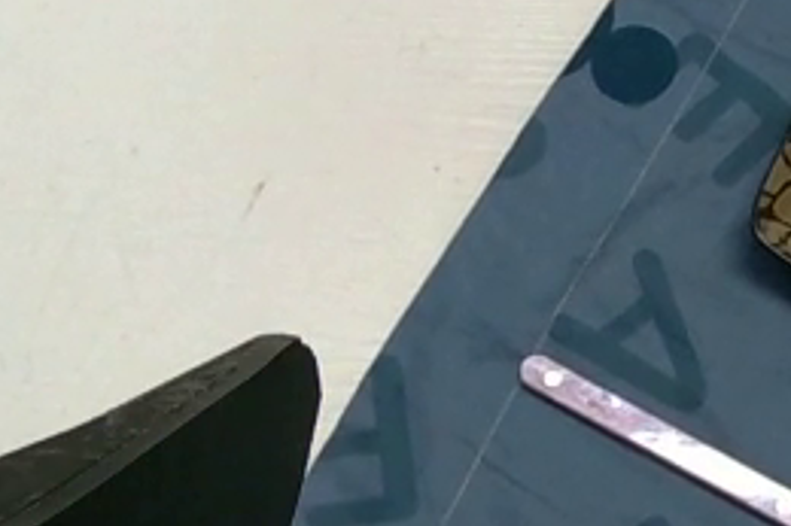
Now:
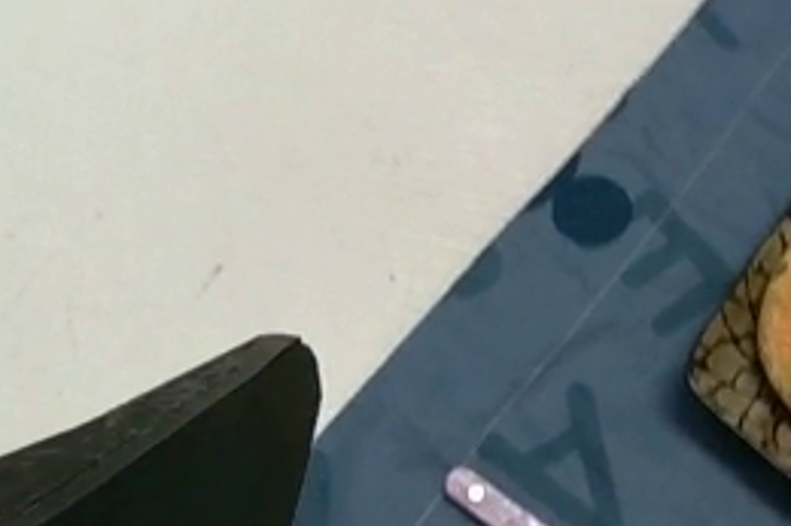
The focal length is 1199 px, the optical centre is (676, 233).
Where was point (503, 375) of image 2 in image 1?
[564, 253]
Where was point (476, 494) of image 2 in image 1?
[552, 379]
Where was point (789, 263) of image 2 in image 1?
out of view
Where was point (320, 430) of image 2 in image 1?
[385, 336]
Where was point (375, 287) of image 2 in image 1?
[421, 180]
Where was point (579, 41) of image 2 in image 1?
out of view
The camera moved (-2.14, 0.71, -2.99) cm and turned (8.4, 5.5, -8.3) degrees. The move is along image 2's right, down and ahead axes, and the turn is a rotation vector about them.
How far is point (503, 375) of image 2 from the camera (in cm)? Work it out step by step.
Same point in image 1: (564, 253)
Lens distortion: small
With the camera's turn undone = (564, 253) rotated by (-8.4, -5.5, 8.3) degrees = (430, 406)
Disparity in x = 430 - 503 = -73 px
Pixels from centre = 430 - 676 = -246 px
Depth = (focal length · move right - pixels from centre · move ahead) / disparity = (1199 · (-2.14) - (-246) · (-2.99)) / (-73) = (-2565.86 - 735.54) / (-73) = -3301.4 / (-73) = 45.2 cm
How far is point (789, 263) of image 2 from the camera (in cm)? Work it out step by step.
Same point in image 1: out of view, so can't triangulate
Depth ≈ 46.9 cm
